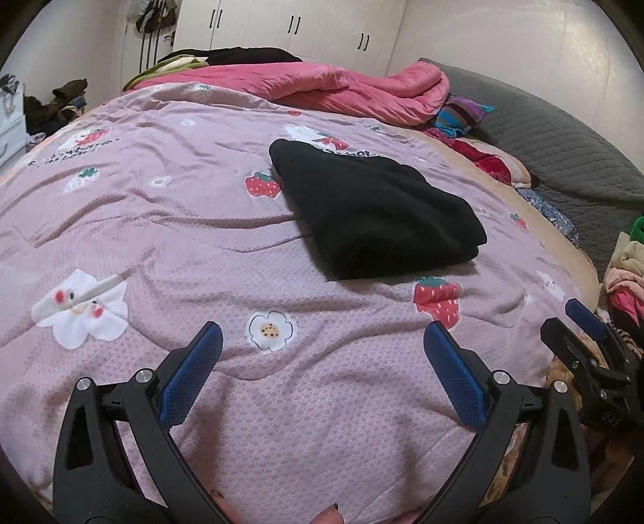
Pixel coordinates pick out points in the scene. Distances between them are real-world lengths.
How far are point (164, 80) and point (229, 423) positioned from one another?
104.2 cm

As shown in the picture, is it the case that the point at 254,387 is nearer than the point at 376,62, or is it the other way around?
the point at 254,387

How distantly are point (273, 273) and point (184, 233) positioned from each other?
0.326 feet

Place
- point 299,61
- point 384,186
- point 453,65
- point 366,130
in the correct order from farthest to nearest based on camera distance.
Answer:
1. point 453,65
2. point 299,61
3. point 366,130
4. point 384,186

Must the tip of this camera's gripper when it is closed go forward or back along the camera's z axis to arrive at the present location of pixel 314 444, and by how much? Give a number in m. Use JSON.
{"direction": "back", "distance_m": 0.025}

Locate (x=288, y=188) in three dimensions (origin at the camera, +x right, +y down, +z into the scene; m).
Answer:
(-0.040, -0.082, 0.290)

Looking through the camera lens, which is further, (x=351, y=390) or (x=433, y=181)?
(x=433, y=181)

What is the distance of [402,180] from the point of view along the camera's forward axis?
0.262m

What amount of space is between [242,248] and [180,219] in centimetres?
7.8

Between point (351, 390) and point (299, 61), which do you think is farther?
point (299, 61)

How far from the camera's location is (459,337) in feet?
0.580

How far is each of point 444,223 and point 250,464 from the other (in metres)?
0.257

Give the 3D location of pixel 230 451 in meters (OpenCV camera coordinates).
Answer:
(-0.047, 0.099, 0.091)

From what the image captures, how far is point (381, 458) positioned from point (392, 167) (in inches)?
13.43

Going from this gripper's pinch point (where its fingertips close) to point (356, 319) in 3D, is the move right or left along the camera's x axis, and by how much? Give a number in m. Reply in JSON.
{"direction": "right", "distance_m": 0.025}

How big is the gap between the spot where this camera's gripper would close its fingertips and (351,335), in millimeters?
43

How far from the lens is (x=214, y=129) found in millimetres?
428

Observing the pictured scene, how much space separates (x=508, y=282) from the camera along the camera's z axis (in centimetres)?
23.9

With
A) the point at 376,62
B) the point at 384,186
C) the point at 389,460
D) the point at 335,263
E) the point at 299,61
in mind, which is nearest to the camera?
the point at 389,460

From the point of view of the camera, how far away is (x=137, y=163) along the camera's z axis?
274 millimetres

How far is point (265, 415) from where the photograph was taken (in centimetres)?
11.1

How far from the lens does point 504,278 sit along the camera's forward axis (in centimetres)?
24.4

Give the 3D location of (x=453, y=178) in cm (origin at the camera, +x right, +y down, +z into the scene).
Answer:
(32.1, -19.0, 52.1)

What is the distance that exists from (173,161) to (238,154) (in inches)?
4.30

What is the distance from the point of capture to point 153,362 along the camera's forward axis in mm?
111

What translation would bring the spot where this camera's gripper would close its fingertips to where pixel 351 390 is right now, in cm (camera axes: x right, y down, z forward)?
(1.9, 4.7, 0.4)

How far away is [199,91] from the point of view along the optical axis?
51.8cm
